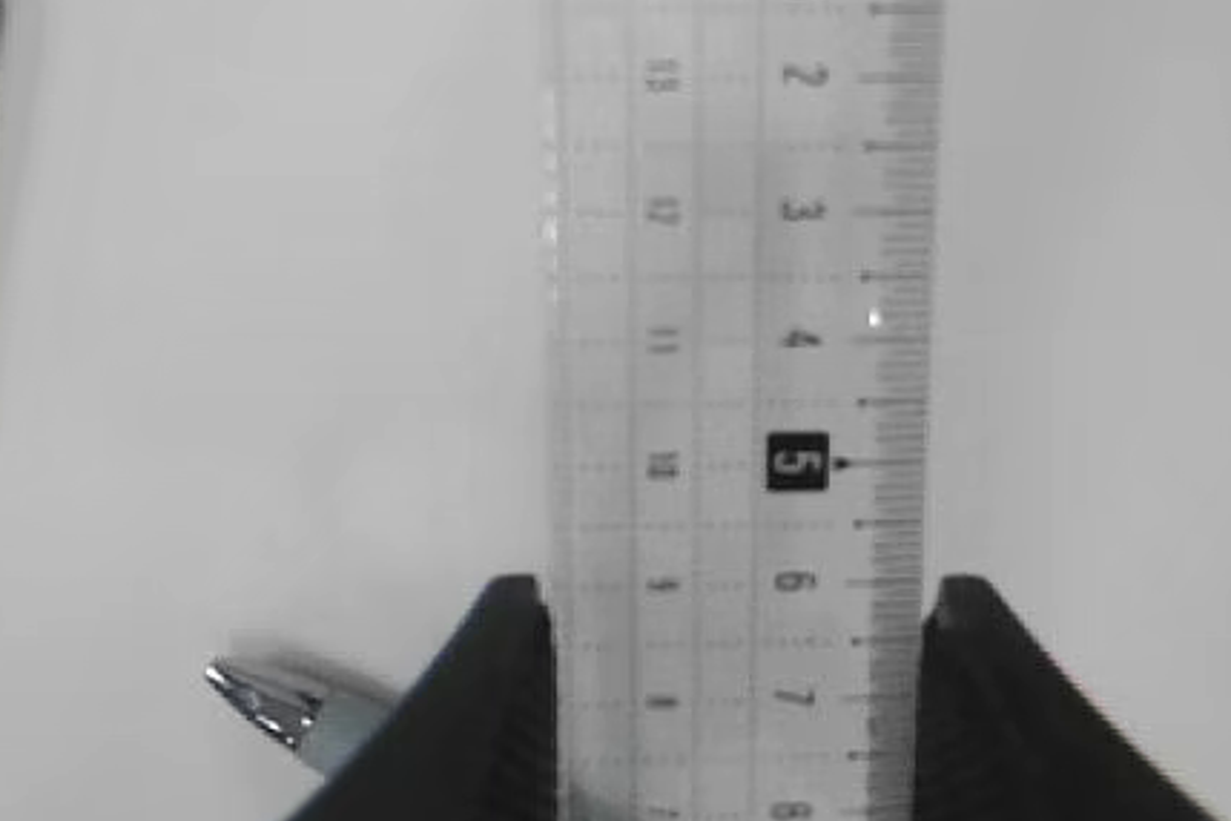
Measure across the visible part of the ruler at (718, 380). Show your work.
True size ≈ 3.0 cm
Endpoints: (553, 380), (923, 382)
Apparent size = √((923 − 553)² + (382 − 380)²) = 370 px
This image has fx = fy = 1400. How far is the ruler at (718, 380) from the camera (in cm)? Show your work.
Depth = focal length × true size / apparent size = 1400 × 3.0 / 370 = 11.4 cm
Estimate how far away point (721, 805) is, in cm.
12.0
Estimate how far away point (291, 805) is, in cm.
20.5
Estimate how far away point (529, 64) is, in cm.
19.1
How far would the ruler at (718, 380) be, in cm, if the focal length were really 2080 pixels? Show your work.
Depth = focal length × true size / apparent size = 2080 × 3.0 / 370 = 16.9 cm
